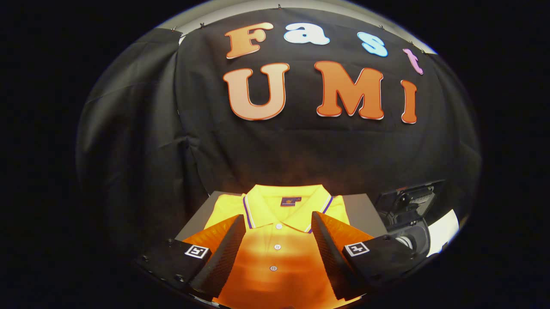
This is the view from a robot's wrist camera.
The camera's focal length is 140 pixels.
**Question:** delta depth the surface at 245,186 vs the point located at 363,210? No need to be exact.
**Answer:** 24 inches.

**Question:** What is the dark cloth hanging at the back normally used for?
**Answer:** As a plain backdrop

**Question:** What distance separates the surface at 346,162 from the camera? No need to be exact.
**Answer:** 28 inches.

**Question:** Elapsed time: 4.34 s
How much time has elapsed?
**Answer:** 4.34 s

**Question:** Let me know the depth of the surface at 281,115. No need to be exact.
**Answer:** 26 inches.

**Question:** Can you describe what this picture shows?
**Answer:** A fisheye view shows a gripper's two fingers in front of a yellow collared shirt, with colourful letters on a black cloth behind it.

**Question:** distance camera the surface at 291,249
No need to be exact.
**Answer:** 7 inches.

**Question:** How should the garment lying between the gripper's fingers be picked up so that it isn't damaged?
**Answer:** Gently, without pulling the fabric

